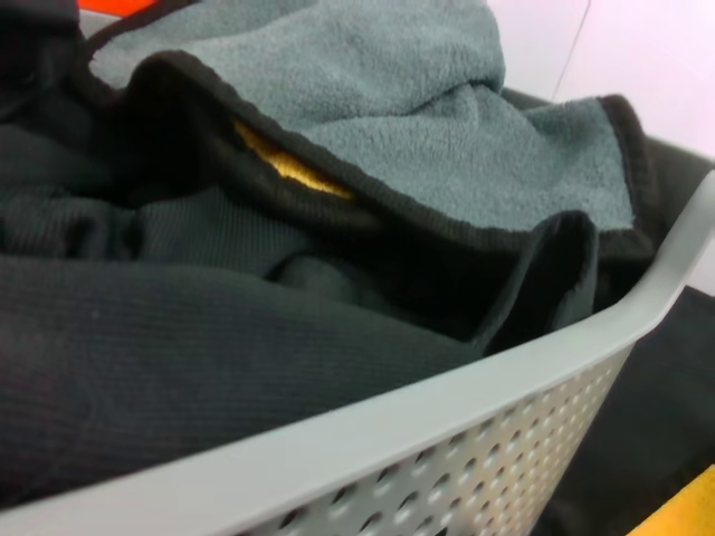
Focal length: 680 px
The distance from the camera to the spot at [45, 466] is seven centimetres.
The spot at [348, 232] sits seventeen centimetres from the camera.
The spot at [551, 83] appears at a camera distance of fifty-seven centimetres.
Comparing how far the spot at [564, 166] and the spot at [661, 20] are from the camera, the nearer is the spot at [564, 166].
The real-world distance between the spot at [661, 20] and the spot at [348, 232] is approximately fifty-one centimetres.
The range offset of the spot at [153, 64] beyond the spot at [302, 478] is eleven centimetres.
